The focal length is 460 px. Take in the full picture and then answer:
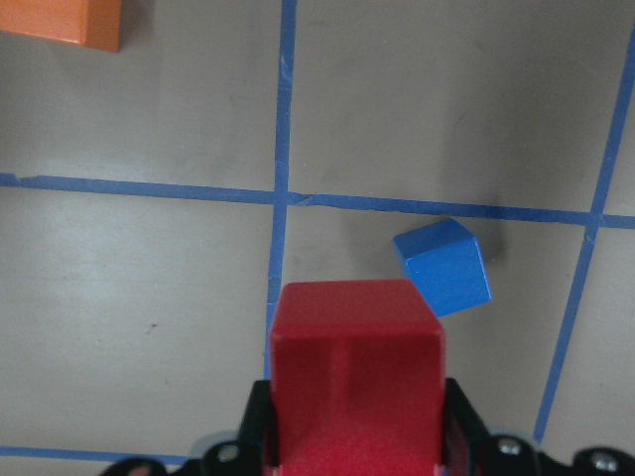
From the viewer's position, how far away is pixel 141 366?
376 mm

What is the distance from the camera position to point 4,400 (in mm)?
382

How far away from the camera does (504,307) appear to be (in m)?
0.368

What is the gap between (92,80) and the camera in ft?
1.026

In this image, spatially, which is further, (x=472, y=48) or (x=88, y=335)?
(x=88, y=335)

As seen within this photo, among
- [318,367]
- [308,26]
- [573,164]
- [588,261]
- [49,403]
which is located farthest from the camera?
[49,403]

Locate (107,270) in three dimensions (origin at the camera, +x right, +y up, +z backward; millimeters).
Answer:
(-161, -25, -352)

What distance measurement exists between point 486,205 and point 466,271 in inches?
2.61

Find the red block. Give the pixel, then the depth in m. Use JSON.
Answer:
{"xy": [356, 381], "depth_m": 0.135}

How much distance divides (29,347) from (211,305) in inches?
6.01

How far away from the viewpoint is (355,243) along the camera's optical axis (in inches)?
13.77

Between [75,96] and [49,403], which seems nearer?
[75,96]

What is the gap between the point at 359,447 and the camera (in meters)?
0.139

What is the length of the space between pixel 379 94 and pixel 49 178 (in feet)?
0.796

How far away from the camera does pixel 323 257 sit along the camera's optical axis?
352 mm

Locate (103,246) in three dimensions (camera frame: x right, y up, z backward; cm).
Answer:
(-16.2, -0.6, -34.6)

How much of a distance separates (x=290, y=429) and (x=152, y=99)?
0.848 ft

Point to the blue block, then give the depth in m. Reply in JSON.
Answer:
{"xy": [444, 266], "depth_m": 0.304}

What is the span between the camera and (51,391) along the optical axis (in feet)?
1.248
